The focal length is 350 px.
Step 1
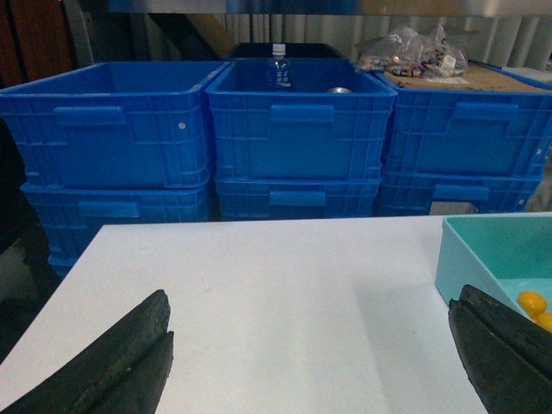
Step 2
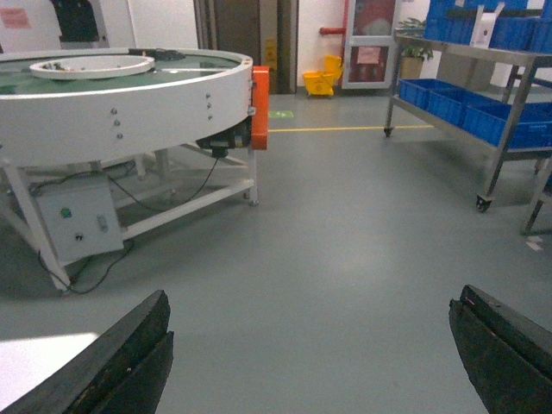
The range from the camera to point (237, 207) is 213.8 centimetres.
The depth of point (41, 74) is 154.5 centimetres.
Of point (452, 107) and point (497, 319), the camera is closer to point (497, 319).
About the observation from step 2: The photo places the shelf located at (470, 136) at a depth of 218.5 centimetres.
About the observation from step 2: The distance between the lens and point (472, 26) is 226.5 centimetres.
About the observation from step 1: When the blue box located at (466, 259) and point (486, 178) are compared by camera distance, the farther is point (486, 178).
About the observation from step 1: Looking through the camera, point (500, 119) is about 61.1 centimetres away.
